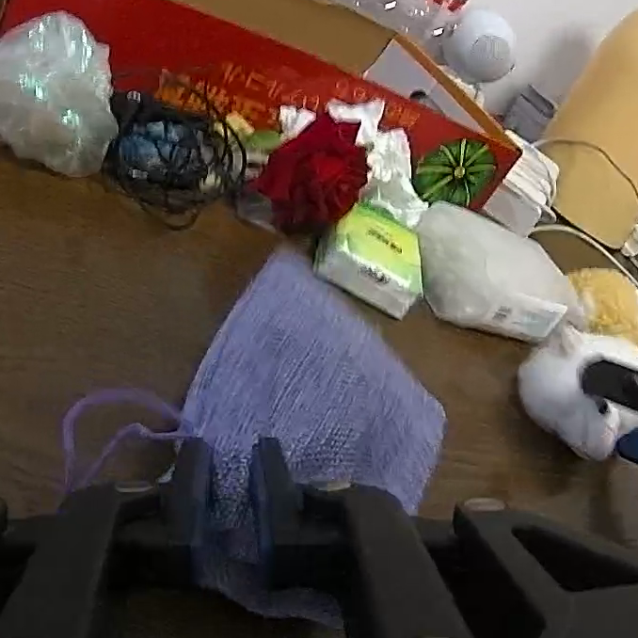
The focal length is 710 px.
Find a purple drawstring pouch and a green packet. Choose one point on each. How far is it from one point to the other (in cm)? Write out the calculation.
Purple drawstring pouch: at (370, 430), depth ≈ 18.1 cm
Green packet: at (370, 256), depth ≈ 32.1 cm
Offset in the image plane ≈ 5.7 cm
Depth offset = 32.1 − 18.1 = 14.0 cm
Straight-line distance = √(offset in the image plane² + depth offset²) = √(5.7² + 14.0²) = 15.1 cm
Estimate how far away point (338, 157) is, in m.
0.318
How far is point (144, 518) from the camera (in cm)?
9.5
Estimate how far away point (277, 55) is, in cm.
35.9
